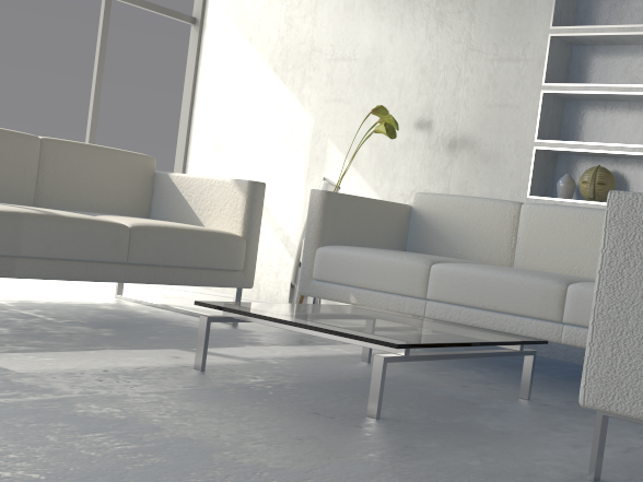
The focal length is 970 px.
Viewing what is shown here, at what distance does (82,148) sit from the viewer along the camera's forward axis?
4058 millimetres

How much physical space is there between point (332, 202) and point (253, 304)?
1.18 meters

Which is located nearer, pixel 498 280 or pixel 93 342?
pixel 93 342

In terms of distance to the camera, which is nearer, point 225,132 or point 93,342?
point 93,342

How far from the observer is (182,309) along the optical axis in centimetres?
419

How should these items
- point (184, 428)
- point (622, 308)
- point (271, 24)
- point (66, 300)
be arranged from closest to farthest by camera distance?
point (622, 308) → point (184, 428) → point (66, 300) → point (271, 24)

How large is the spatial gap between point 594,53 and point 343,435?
2.83m

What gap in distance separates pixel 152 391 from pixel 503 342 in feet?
3.20

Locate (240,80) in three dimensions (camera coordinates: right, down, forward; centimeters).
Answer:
(-45, -90, 554)

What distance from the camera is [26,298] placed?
4.03 meters

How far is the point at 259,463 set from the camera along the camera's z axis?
179 centimetres

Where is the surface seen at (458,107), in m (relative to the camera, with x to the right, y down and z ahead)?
(0.65, -0.63, 4.56)

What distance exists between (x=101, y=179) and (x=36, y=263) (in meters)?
0.92

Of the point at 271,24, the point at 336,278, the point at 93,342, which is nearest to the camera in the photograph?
the point at 93,342

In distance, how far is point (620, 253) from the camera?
6.10 feet

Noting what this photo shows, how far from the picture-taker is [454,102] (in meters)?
4.57

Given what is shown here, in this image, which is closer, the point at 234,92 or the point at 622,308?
the point at 622,308

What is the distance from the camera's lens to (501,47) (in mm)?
4423

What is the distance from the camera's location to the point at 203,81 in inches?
271

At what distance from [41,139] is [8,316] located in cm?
83

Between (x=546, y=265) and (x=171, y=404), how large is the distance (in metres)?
2.13

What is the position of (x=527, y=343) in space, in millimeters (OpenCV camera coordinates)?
(604, 301, 2797)

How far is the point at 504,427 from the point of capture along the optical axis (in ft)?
7.92
